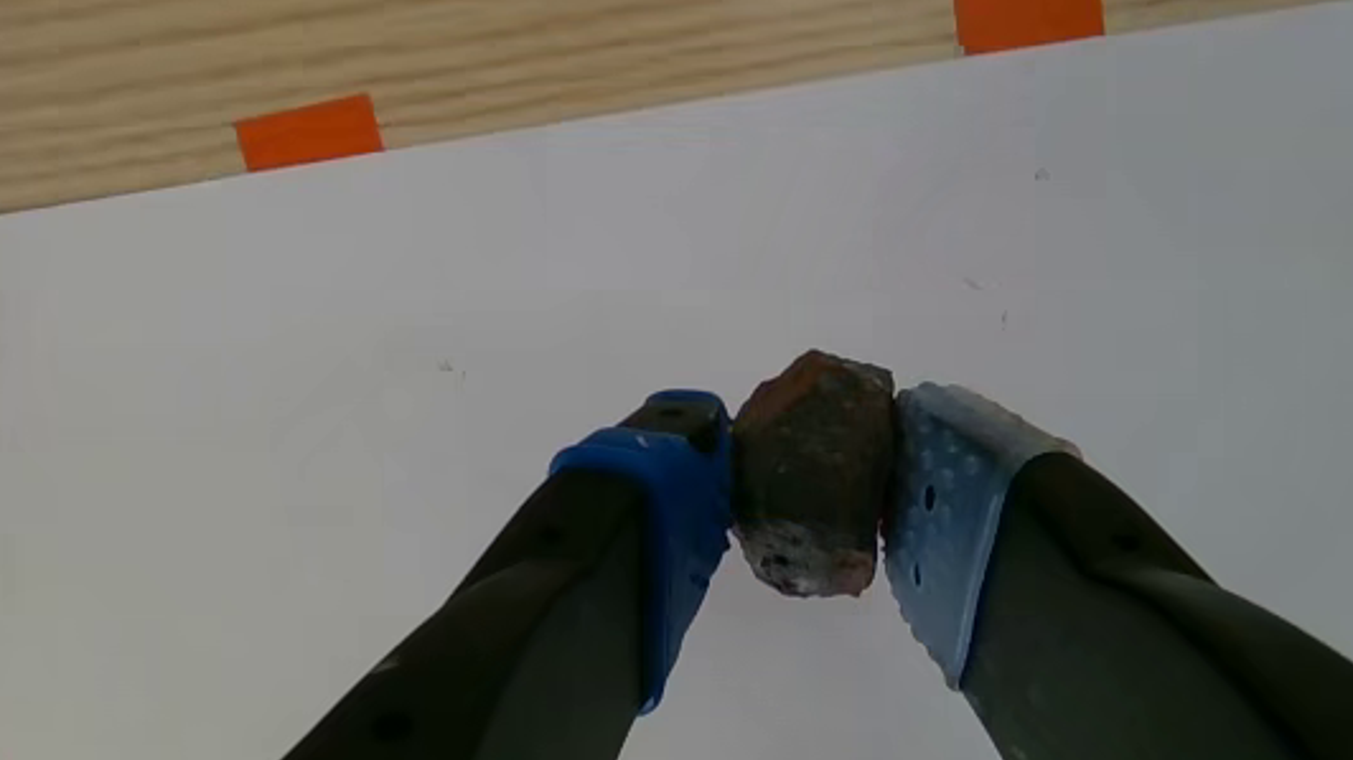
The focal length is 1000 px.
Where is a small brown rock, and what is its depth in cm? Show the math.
Pixel: (812, 453)
Endpoints: (815, 352), (815, 596)
Size in the image = 596 - 352 = 244 px
Real size ≈ 3.5 cm
Distance = focal length * real size / size in the image = 1000 * 3.5 / 244 = 14.3 cm
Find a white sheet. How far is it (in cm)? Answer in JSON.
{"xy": [281, 438], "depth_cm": 14.4}
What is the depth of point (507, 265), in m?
0.140
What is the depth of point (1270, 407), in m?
0.140
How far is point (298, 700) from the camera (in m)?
0.149
